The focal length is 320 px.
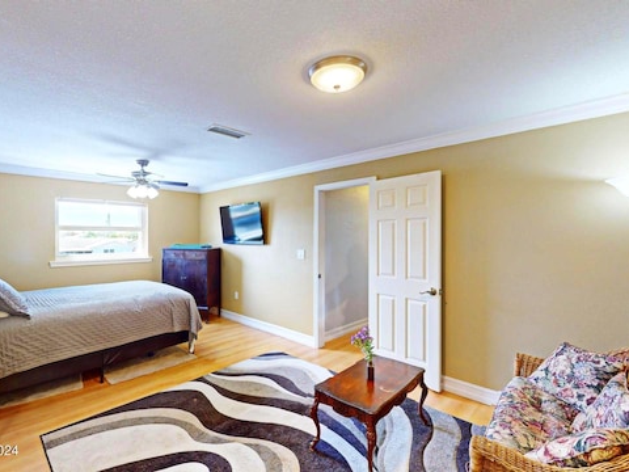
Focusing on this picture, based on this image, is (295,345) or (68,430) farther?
(295,345)

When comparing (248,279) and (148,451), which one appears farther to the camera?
(248,279)

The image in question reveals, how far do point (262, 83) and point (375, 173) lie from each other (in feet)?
6.34

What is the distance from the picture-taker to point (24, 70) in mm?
1682

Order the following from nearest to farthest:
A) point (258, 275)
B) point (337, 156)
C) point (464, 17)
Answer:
point (464, 17), point (337, 156), point (258, 275)

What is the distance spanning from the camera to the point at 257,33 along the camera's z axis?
1.51 meters

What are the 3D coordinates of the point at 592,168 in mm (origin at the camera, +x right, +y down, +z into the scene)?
(1963, -482, 2559)

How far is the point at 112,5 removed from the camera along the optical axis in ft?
4.13

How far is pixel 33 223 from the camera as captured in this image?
13.4 feet

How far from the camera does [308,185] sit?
14.0 ft

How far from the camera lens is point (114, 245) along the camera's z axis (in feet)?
16.3

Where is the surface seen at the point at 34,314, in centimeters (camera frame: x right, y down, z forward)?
(-246, 69, 259)

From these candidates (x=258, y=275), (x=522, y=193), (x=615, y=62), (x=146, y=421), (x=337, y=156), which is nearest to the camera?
(x=615, y=62)

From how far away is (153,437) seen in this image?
2.15m

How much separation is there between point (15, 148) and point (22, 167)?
1012 millimetres

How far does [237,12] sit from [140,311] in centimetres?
296

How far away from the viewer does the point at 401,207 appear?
132 inches

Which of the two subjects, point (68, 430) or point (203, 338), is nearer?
point (68, 430)

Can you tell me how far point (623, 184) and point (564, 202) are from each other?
0.51m

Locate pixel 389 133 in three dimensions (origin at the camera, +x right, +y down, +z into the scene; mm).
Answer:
(656, -929, 3028)

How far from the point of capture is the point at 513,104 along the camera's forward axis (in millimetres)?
2475

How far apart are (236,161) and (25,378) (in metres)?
2.95

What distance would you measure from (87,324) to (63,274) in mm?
2148
